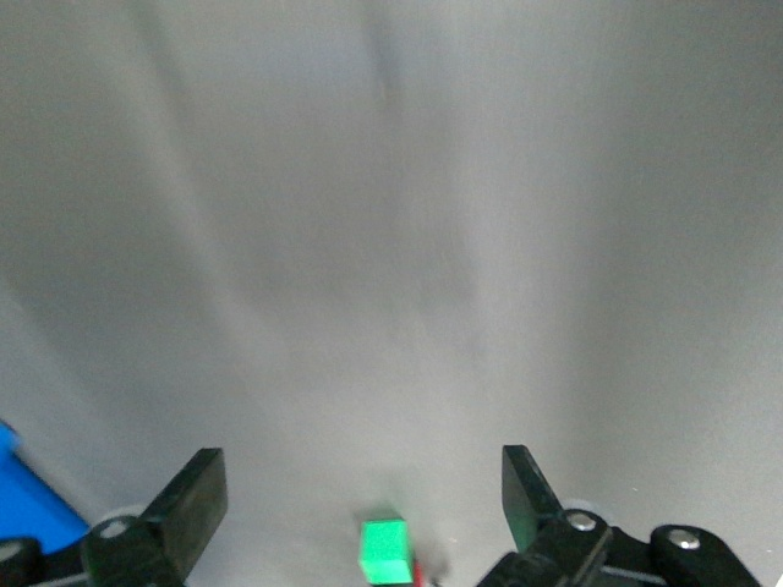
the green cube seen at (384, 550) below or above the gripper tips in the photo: below
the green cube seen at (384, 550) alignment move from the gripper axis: 0.001 metres to the right and 0.159 metres down
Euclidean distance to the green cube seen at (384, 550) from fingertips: 0.258 metres
